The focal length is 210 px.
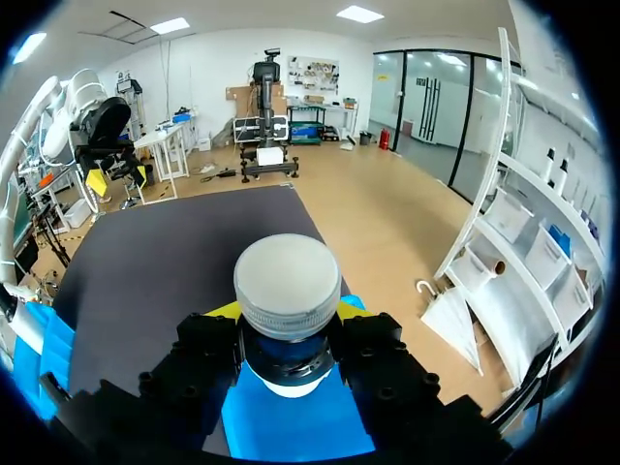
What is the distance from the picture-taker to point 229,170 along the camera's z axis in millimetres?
2475

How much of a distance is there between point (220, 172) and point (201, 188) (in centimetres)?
39.7

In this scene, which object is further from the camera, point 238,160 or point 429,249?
point 238,160

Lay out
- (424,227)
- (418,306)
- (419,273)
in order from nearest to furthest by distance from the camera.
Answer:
(418,306)
(419,273)
(424,227)

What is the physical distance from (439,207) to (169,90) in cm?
476.4

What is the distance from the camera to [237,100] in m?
3.08

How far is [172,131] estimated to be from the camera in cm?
175.8

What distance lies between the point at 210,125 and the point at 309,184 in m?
2.56

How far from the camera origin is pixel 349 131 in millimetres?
3978

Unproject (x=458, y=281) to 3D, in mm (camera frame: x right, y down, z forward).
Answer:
(1019, 348, 980)

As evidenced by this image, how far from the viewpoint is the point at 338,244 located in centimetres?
152.5

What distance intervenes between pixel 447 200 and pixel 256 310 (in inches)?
114.53

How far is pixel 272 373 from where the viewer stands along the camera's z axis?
98 mm

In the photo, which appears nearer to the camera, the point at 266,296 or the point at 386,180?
the point at 266,296

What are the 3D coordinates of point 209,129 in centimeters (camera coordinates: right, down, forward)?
(-171.1, -187.8, 335.3)

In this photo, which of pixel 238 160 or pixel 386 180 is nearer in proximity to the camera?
pixel 386 180

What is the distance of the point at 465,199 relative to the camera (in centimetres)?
227.8

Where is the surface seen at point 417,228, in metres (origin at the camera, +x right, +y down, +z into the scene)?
(1.108, 0.011, 1.700)

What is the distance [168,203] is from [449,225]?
2.33 meters

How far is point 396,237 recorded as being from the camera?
159.3 cm

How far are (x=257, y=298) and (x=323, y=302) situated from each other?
23 millimetres

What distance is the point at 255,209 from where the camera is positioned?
1.641 feet

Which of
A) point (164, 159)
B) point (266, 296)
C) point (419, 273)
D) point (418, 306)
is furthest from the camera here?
point (164, 159)
